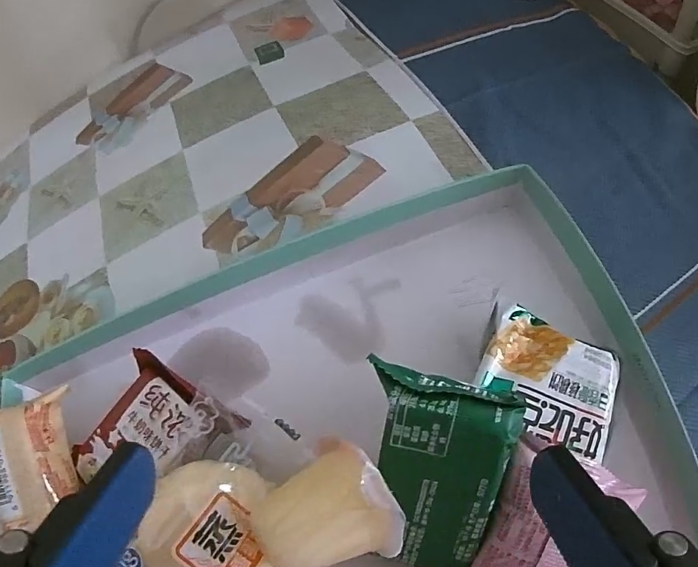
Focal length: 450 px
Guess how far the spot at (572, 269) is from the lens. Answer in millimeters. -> The depth is 194 mm.
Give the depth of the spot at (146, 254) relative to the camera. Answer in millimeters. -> I'd say 243 mm.
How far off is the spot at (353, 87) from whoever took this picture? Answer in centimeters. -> Maybe 28.1 cm.
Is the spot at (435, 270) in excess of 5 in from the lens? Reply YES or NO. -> YES.
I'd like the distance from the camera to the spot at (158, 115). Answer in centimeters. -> Looks like 30.0 cm.
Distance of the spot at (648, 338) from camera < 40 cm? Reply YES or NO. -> YES.
